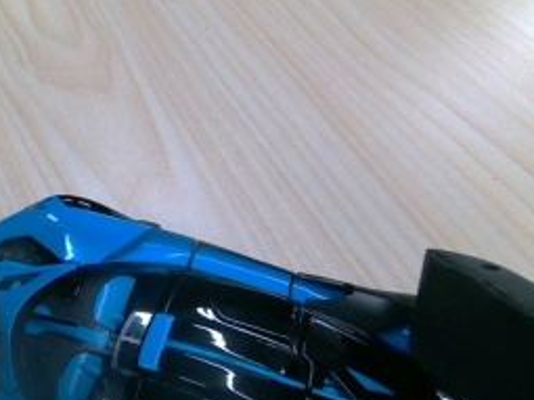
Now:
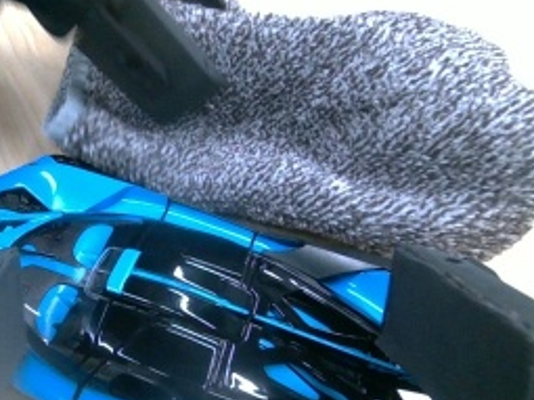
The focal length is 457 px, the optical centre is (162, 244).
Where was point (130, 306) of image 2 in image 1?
[168, 384]
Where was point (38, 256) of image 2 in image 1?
[54, 322]
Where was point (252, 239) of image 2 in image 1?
[290, 283]
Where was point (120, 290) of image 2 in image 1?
[155, 366]
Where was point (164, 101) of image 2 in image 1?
moved
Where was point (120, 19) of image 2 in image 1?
moved
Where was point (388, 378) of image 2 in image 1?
out of view
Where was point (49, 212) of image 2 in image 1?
[61, 264]
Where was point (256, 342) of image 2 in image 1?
out of view
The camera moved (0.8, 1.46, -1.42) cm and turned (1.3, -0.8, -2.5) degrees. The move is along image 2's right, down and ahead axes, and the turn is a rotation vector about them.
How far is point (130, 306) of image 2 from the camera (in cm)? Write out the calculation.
In image 1: (168, 384)
Lens distortion: small
Without the rotation = (168, 384) rotated by (-1.3, 0.8, 2.5) degrees = (168, 396)
Disparity in y = 396 - 306 = 90 px
Pixels from centre = 396 - 244 = 152 px
Depth = (focal length * move down - pixels from centre * move ahead) / disparity = (457 * 1.46 - 152 * (-1.42)) / 90 = (667.22 - (-215.84)) / 90 = 883.06 / 90 = 9.8 cm
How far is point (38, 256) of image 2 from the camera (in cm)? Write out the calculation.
In image 1: (54, 322)
Lens distortion: small
Without the rotation = (54, 322) rotated by (-1.3, 0.8, 2.5) degrees = (57, 328)
Disparity in y = 328 - 256 = 72 px
Pixels from centre = 328 - 244 = 84 px
Depth = (focal length * move down - pixels from centre * move ahead) / disparity = (457 * 1.46 - 84 * (-1.42)) / 72 = (667.22 - (-119.28)) / 72 = 786.5 / 72 = 10.9 cm
